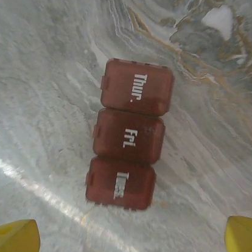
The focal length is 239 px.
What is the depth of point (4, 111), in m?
0.160
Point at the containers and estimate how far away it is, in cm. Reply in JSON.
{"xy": [128, 150], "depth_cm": 13.8}
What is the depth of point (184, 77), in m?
0.157
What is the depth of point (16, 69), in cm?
15.8
